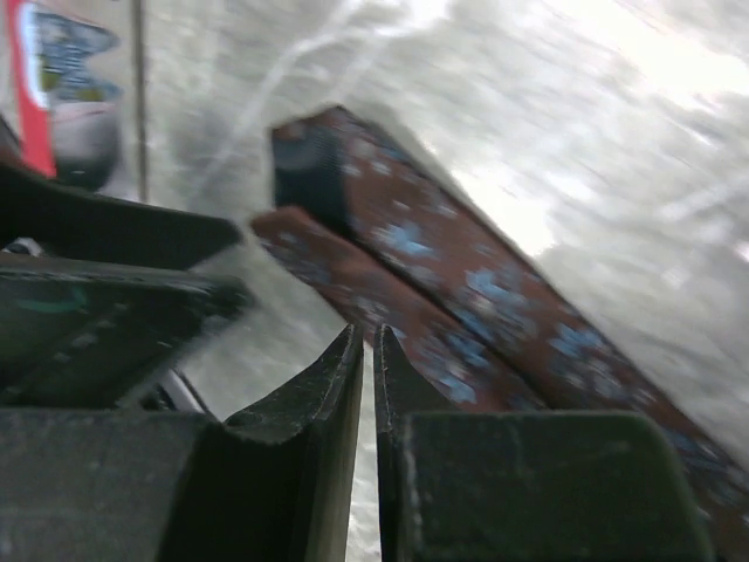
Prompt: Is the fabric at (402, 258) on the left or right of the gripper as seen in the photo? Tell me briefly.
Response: It's right for the fabric.

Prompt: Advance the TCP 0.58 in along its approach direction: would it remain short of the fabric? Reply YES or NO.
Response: YES

